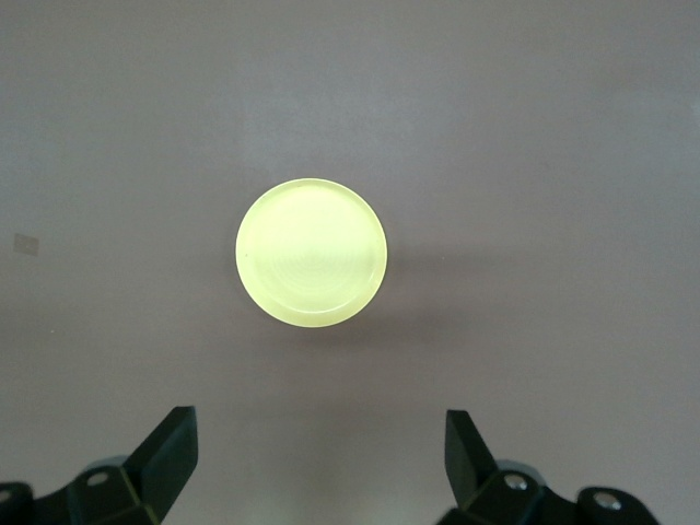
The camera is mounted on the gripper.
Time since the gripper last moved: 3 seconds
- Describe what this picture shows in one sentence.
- A round, pale yellow-green plate-like disc sits on a plain grey surface, with two dark gripper fingers showing at the bottom edge.
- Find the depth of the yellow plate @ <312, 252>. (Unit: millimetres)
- Around 535 mm
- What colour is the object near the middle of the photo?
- Pale yellow-green
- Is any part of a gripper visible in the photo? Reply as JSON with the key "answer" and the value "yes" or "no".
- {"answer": "yes"}
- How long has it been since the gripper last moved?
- It has been 3 seconds since the gripper last moved.
